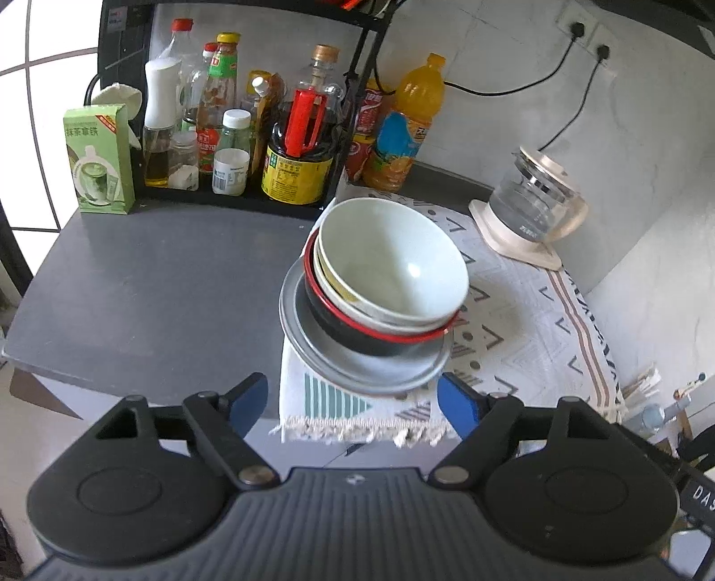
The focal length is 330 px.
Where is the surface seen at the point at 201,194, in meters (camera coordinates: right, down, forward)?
(-0.231, -0.159, 0.451)

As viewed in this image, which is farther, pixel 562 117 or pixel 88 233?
pixel 562 117

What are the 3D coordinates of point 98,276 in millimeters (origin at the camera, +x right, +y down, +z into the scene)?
(-329, -29, 336)

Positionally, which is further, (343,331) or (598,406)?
(598,406)

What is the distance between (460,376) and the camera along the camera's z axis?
410 millimetres

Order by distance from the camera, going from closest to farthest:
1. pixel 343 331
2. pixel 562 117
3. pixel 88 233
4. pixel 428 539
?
pixel 428 539 → pixel 343 331 → pixel 88 233 → pixel 562 117

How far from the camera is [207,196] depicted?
0.46m

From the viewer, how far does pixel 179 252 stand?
1.313ft

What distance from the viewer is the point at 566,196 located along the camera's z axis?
518 mm

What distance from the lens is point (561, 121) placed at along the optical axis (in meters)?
0.57

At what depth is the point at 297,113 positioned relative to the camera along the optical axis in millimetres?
378

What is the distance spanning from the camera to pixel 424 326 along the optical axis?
0.29m

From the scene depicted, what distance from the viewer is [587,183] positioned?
0.71 meters

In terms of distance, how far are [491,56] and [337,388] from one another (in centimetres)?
63.6

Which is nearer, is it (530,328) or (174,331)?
(174,331)

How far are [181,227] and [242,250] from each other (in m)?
0.10

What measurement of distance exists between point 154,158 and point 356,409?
1.484 feet

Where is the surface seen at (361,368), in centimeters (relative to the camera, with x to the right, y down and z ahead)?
(0.7, 6.9, 33.2)

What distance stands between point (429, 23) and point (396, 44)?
0.08 m

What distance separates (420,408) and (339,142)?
0.37m

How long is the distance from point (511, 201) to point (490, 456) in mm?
620

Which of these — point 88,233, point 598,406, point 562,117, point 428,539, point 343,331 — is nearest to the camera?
point 428,539

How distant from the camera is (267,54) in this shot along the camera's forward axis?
447mm
